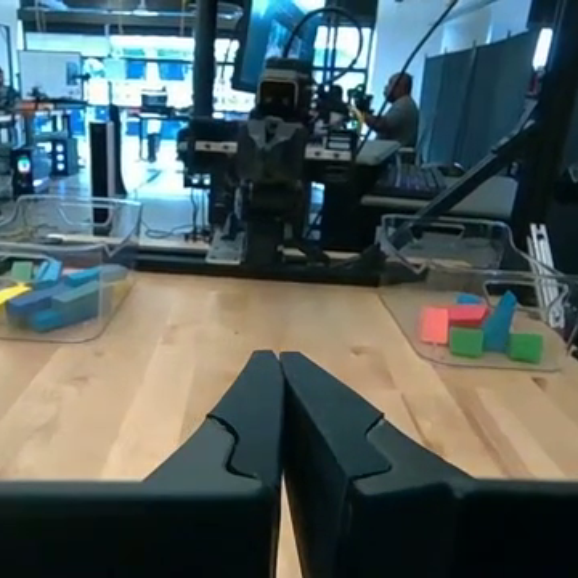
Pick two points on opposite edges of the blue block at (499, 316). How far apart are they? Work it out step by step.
Actual size ≈ 6.2 cm
Opposite edges: (492, 350), (504, 293)
Apparent size = √((504 - 492)² + (350 - 293)²) = 58 px
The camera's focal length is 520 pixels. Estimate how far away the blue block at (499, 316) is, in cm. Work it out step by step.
Depth = focal length × actual size / apparent size = 520 × 6.2 / 58 = 55.6 cm
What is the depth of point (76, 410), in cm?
42.2
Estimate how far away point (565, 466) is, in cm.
38.3
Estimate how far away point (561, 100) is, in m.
0.661
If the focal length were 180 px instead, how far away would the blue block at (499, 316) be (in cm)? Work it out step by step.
Depth = focal length × actual size / apparent size = 180 × 6.2 / 58 = 19.2 cm
